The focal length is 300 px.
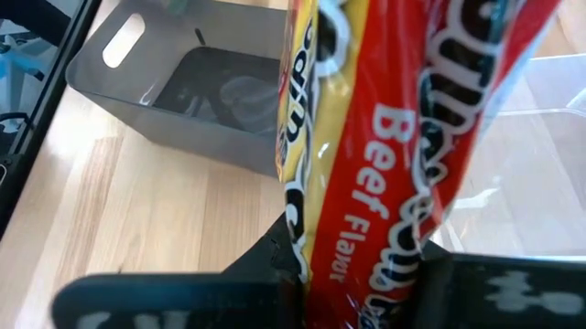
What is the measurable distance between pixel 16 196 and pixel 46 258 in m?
0.081

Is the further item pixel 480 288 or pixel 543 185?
pixel 543 185

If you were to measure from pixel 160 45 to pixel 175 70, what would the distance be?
0.030 meters

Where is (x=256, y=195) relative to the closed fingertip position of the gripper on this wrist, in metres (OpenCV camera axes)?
(-0.041, 0.005, 0.136)

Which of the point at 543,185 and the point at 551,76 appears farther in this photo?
the point at 551,76

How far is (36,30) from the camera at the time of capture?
0.894m

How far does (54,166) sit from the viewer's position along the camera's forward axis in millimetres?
286

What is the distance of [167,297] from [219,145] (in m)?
0.187

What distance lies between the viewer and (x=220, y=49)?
1.044 feet

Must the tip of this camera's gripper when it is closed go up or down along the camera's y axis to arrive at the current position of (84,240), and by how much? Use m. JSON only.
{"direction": "down", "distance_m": 0.044}

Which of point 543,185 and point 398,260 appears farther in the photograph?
point 543,185

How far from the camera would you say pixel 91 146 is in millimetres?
290

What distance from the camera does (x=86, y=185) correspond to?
0.887 feet

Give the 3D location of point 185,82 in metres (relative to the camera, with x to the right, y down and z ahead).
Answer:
(-0.111, -0.086, 0.306)

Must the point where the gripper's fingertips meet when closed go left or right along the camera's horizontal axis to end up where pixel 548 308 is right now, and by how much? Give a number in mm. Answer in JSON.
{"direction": "right", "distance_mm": 21}

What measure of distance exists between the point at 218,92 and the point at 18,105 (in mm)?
220

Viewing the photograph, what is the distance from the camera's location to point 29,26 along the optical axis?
0.884 m

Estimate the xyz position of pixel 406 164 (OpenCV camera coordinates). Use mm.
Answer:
(19, 0, 50)

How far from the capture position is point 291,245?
0.229ft

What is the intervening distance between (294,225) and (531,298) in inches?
1.68

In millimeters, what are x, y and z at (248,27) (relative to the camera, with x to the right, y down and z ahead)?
(-43, -131, 282)

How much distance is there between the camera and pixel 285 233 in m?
0.077

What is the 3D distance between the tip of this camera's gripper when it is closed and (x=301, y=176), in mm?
50

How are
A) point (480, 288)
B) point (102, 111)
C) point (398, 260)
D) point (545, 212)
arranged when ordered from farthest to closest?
point (102, 111)
point (545, 212)
point (398, 260)
point (480, 288)

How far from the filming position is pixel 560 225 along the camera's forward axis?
19.2 cm

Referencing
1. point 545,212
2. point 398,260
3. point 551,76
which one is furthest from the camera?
point 551,76

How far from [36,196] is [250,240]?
212mm
